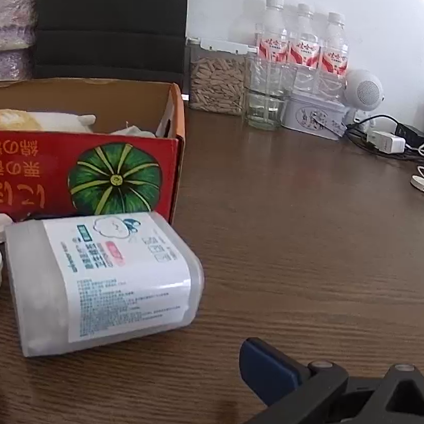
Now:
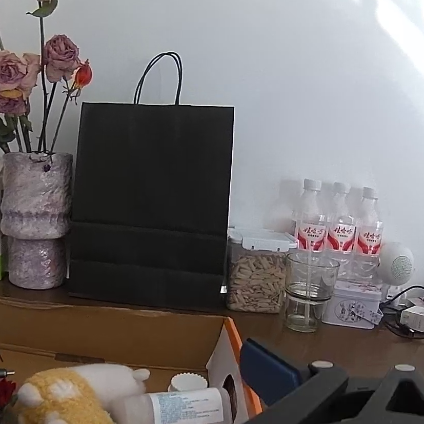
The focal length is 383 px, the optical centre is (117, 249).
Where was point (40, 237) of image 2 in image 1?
[8, 48]
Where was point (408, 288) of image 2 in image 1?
[377, 116]
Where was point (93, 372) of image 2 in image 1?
[42, 115]
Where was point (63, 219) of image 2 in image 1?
[30, 31]
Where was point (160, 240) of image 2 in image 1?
[121, 42]
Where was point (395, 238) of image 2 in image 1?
[363, 66]
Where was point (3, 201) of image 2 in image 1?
out of view
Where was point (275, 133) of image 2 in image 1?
out of view
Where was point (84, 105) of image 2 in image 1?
out of view
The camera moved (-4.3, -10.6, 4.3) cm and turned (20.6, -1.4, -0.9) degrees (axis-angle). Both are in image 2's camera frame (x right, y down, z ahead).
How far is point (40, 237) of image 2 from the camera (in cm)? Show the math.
Match in image 1: (8, 48)
Lens distortion: too large to triangulate
Depth by eye ~ 64.1 cm
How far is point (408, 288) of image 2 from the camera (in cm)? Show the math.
Match in image 1: (377, 116)
Lens distortion: too large to triangulate
Depth by eye ~ 56.9 cm
